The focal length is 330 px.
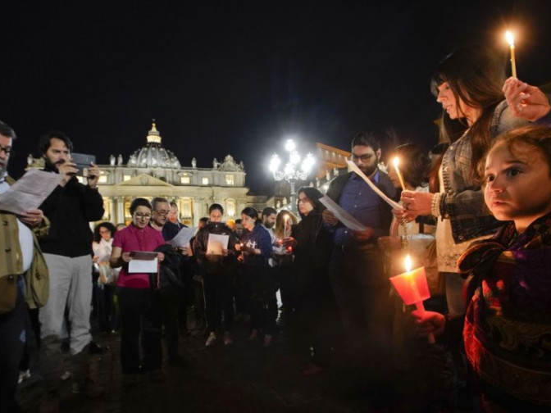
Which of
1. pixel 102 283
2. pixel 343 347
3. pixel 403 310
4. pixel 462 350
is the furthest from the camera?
pixel 102 283

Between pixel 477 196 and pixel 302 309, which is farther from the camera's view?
pixel 302 309

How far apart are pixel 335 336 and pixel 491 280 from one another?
413 centimetres

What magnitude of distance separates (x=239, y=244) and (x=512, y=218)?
5.25 m

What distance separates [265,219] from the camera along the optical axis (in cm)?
760

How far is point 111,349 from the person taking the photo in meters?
5.96

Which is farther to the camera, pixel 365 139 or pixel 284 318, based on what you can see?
pixel 284 318

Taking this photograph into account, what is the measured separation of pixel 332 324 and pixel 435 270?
280cm

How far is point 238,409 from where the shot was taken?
3257mm

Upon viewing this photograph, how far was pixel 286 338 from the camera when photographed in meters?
5.90

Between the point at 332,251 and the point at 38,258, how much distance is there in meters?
3.16

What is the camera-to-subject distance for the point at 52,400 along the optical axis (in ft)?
11.2

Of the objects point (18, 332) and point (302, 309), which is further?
point (302, 309)

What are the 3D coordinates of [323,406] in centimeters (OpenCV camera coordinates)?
(47, 197, 321)

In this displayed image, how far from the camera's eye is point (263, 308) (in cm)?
584

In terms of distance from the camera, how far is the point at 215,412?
3.21 metres

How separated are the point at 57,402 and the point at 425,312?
12.7 feet

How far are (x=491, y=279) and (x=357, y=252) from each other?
229 centimetres

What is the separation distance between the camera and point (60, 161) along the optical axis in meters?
3.77

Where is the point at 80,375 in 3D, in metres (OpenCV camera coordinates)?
(-2.24, 1.95, 3.78)

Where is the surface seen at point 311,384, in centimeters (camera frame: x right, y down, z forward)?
(42, 206, 377)

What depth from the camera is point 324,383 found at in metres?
3.80

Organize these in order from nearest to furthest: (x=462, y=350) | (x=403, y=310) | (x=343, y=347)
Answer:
(x=462, y=350) → (x=403, y=310) → (x=343, y=347)
